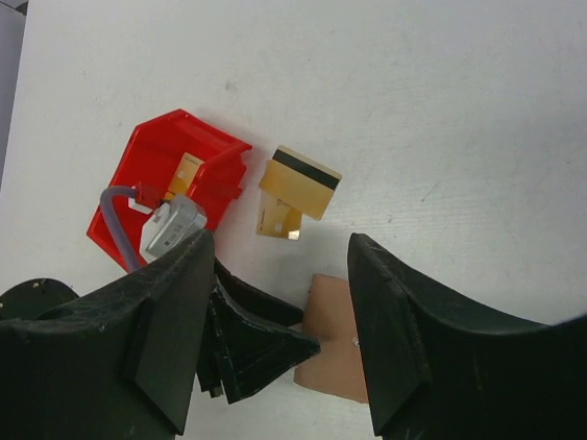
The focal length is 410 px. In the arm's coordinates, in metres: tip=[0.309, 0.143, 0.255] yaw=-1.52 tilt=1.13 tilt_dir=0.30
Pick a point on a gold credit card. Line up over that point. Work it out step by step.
Gold credit card: pixel (279, 220)
Going straight down, the gripper lands at: (416, 259)
Gap right in the image ≈ -0.142 m
Gap up in the image ≈ 0.043 m
Image right, in the arm's axes = (cos(yaw), sin(yaw)) = (cos(-1.52), sin(-1.52)) = (0.051, -0.999)
Image up, in the arm's axes = (-sin(yaw), cos(yaw)) = (0.999, 0.051)
Move = gap right * image right + gap up * image up = -0.142 * (0.051, -0.999) + 0.043 * (0.999, 0.051) = (0.036, 0.144) m
Goal = tip + move = (0.309, 0.143) + (0.036, 0.144) = (0.345, 0.287) m
Distance to move = sqrt(0.036^2 + 0.144^2) = 0.148 m
Lined up to begin with (within 0.02 m)? 0.148 >= 0.02, so no
